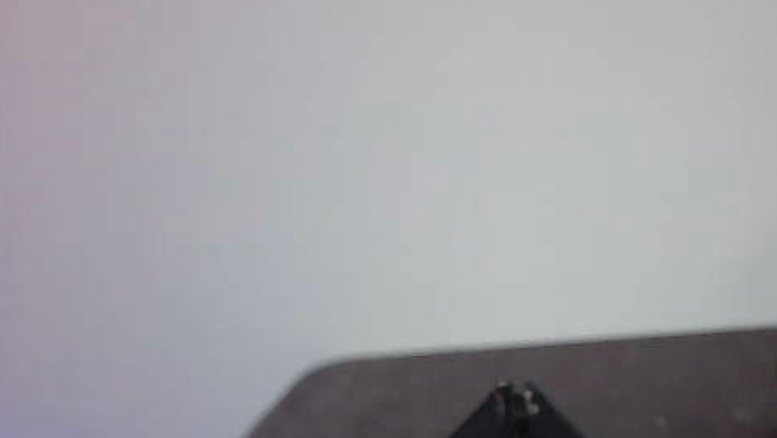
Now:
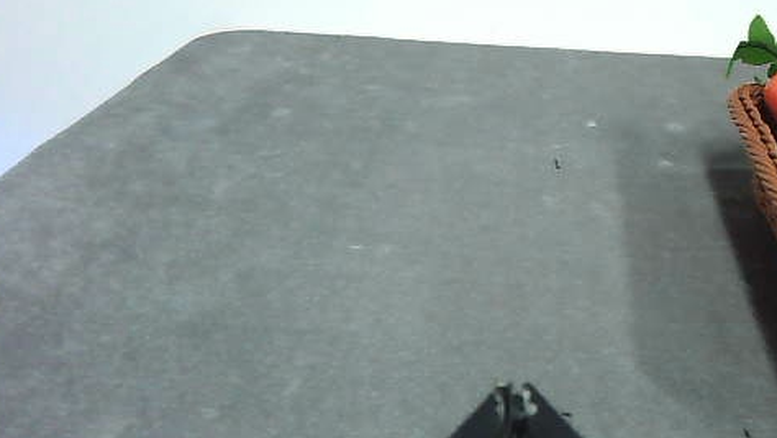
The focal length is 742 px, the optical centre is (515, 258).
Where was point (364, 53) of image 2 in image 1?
[447, 367]
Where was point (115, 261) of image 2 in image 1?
out of view
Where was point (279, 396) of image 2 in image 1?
out of view
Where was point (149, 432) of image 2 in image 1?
out of view
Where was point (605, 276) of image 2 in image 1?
out of view
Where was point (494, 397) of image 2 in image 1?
on the gripper
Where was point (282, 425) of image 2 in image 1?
out of view
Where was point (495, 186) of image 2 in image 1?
out of view
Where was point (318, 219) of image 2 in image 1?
out of view
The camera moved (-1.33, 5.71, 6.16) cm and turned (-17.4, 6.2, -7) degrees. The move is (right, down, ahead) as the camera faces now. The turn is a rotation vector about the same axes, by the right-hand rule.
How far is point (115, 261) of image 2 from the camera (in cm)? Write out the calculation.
Match in image 1: out of view, so can't triangulate
Depth by eye ≈ 38.2 cm
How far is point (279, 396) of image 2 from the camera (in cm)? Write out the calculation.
Match in image 1: out of view, so can't triangulate
Depth by eye ≈ 30.5 cm
